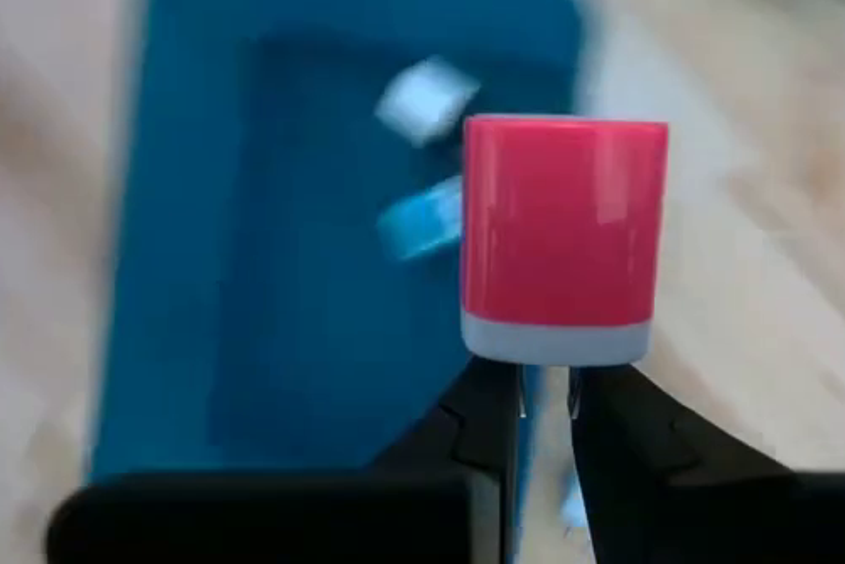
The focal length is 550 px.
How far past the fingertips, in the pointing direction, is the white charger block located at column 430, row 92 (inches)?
6.3 inches in the pointing direction.
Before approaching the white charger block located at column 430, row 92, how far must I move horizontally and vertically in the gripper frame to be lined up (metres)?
It's 0.038 metres left and 0.043 metres up in the gripper's frame.
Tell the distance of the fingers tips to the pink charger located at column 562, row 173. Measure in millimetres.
Estimated at 46 millimetres.
